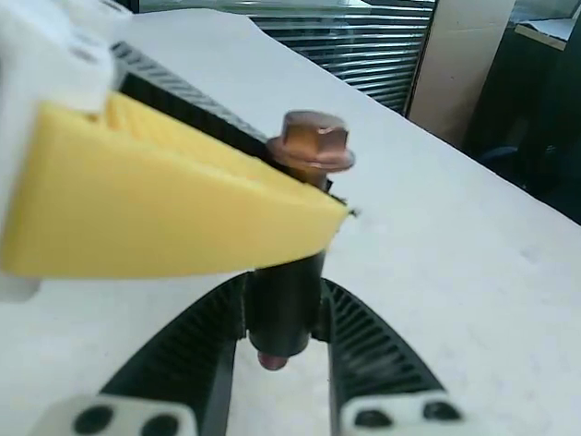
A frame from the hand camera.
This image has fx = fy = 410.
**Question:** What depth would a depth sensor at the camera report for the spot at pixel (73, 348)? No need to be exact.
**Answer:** around 9 inches

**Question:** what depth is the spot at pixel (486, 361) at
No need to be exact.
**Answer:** around 10 inches

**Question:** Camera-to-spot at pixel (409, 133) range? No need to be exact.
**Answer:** around 21 inches

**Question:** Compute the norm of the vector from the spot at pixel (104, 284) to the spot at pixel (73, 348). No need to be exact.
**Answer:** around 2 inches

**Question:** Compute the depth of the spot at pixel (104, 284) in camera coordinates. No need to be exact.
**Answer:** around 10 inches

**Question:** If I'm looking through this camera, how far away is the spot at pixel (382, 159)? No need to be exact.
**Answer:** around 18 inches

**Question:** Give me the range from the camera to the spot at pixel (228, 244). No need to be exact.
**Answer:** around 3 inches

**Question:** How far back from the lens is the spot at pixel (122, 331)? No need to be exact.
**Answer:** around 9 inches

